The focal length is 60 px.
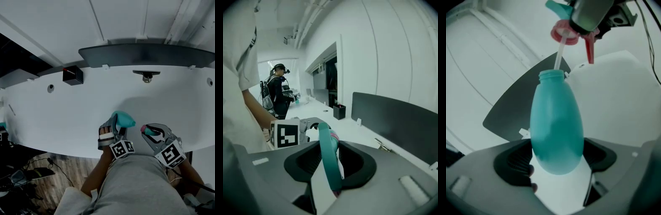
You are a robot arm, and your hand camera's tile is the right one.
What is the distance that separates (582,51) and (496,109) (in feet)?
2.835

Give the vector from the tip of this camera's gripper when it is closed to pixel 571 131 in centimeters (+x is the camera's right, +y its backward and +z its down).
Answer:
(0.4, 5.7, -3.2)

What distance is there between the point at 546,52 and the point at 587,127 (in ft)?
2.751

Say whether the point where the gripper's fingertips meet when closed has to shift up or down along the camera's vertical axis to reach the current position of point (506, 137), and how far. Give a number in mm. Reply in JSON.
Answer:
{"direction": "down", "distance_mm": 110}

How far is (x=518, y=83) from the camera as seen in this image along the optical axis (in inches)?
12.45

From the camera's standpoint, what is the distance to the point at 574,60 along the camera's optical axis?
2.037 feet

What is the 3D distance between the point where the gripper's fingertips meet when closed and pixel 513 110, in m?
0.306

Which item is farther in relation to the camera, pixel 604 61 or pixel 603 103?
pixel 604 61

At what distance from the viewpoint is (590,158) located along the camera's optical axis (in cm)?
5.5

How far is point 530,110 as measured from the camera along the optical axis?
0.373 metres

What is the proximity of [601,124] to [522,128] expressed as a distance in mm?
382

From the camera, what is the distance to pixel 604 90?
21.5cm

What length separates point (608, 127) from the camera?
137mm

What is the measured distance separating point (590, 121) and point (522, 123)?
13.56 inches

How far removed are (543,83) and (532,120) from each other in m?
0.039

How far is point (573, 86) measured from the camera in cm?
38.5

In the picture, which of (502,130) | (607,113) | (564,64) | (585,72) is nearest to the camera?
(607,113)

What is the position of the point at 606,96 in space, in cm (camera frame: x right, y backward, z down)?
(20.1, -19.3, -4.2)

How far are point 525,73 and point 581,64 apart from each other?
59.4 centimetres

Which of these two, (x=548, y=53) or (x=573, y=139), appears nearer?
(x=573, y=139)

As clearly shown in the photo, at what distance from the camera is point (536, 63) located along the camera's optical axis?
0.632m

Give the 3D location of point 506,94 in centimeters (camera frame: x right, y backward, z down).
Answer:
(-24.1, -28.4, -7.0)

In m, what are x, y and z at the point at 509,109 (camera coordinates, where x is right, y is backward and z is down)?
(-0.232, -0.298, 0.010)

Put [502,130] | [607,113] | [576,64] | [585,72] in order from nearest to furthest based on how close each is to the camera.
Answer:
[607,113] → [502,130] → [585,72] → [576,64]

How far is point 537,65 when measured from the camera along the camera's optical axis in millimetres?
376

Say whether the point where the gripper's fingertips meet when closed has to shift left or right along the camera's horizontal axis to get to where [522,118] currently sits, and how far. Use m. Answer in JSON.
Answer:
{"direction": "left", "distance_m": 0.191}

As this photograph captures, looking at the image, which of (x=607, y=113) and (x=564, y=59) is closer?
(x=607, y=113)
